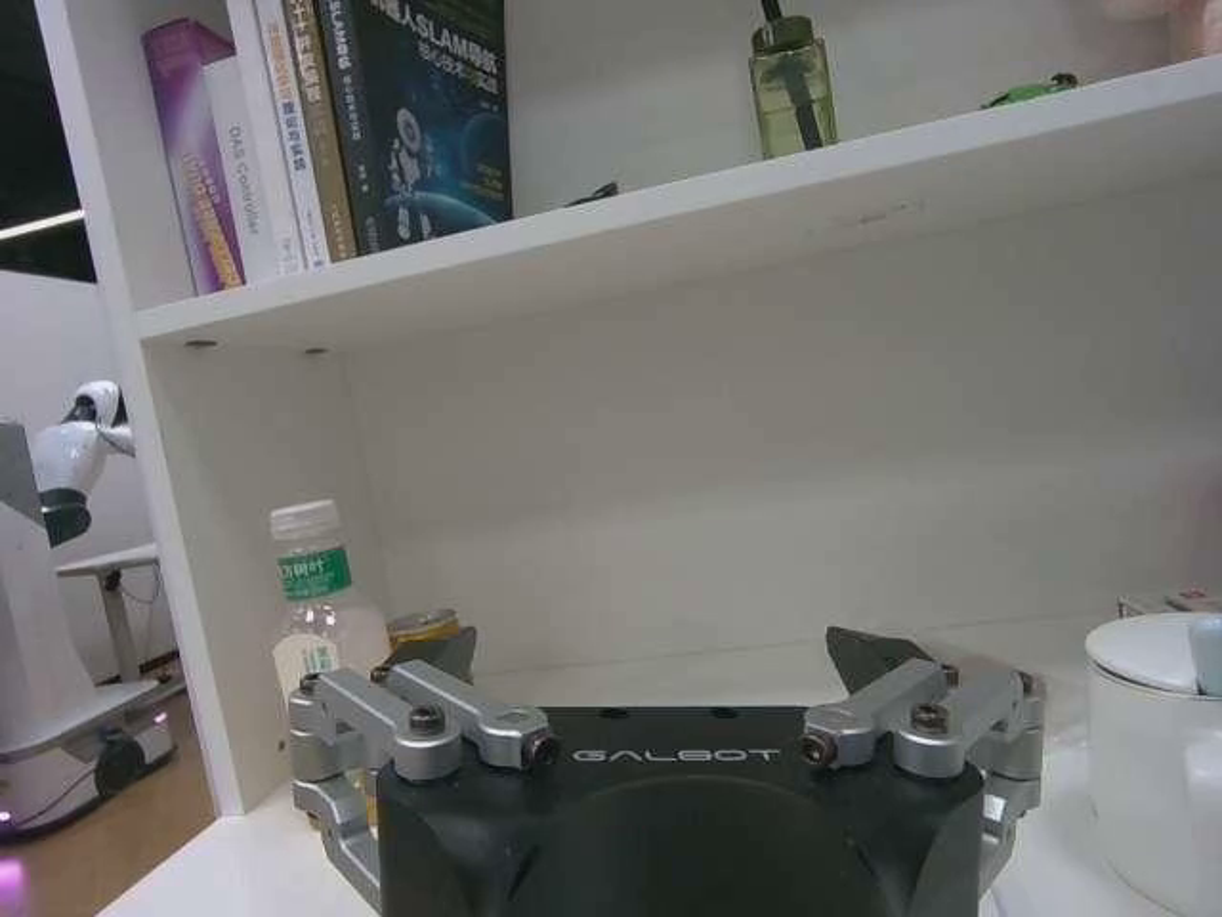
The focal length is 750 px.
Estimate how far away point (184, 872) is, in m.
0.445
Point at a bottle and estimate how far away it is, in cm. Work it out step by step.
Pixel: (791, 81)
Edges: (754, 81), (827, 70)
Span in pixels = √((827 − 754)² + (81 − 70)²) = 74 px
Actual span ≈ 4.5 cm
Depth = focal length × actual span ÷ span in pixels = 750 × 4.5 ÷ 74 = 45.6 cm
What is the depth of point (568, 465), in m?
0.679
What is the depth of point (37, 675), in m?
2.288
